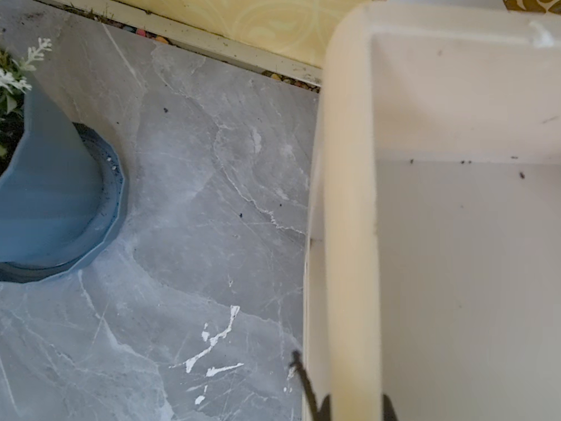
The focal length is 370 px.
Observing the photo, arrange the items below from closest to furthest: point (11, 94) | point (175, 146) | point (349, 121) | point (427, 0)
point (349, 121) < point (11, 94) < point (427, 0) < point (175, 146)

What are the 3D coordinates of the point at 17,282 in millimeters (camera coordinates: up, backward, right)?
(-52, -333, -197)

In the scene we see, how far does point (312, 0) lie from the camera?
337 millimetres

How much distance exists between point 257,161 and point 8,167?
0.610ft

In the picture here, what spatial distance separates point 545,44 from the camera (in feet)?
0.30

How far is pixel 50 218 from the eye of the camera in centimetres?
29.6

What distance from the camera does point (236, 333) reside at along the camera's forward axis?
0.33 metres

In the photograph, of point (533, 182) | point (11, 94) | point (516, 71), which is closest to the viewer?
point (516, 71)

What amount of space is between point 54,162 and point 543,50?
0.28 metres

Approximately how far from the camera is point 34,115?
252 millimetres

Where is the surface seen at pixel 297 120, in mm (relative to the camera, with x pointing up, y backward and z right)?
(86, -383, 20)

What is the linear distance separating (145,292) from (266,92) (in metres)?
0.21

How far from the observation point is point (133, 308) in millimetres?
342

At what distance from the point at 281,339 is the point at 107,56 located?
0.31m

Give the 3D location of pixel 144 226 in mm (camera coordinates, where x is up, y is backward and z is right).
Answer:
(-13, -360, -116)

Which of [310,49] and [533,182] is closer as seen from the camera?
[533,182]

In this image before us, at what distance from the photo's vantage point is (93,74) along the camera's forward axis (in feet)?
1.31

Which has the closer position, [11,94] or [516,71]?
[516,71]

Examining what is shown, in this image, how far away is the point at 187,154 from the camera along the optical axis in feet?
1.24

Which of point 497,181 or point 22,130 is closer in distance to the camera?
point 497,181

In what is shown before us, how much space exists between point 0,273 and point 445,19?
0.37 meters

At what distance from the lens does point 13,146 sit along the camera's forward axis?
247 millimetres

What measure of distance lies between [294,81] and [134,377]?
0.967 feet
